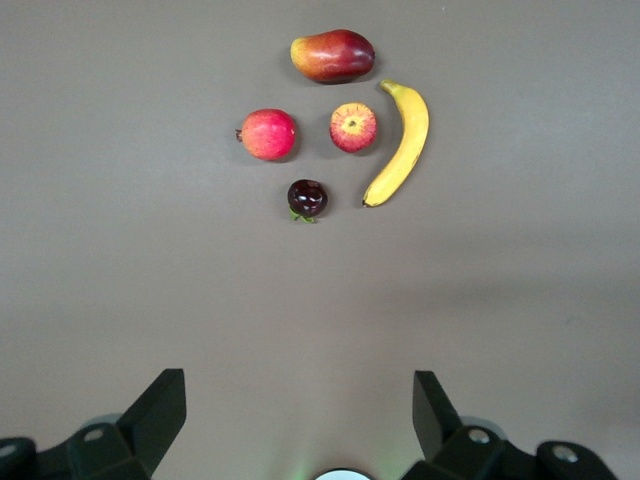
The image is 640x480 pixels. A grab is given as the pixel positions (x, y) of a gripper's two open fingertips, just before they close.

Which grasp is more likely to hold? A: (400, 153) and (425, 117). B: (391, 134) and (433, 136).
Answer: B

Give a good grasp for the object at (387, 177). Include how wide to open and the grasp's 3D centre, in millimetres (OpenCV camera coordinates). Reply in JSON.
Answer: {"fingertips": [[389, 146], [425, 151]], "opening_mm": 57, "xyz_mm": [130, -146, 596]}

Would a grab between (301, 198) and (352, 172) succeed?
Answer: No

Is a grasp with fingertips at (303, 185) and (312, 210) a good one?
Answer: No

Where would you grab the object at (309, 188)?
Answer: [[298, 173], [316, 221]]

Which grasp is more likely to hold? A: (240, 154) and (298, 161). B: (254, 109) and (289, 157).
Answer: B

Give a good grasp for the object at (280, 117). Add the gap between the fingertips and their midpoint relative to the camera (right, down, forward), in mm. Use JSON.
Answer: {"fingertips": [[255, 160], [285, 108]], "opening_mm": 90, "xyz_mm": [-79, -164, 581]}

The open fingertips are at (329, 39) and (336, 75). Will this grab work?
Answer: No

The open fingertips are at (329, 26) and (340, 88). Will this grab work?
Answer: Yes

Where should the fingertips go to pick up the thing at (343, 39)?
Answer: [[329, 27], [336, 86]]

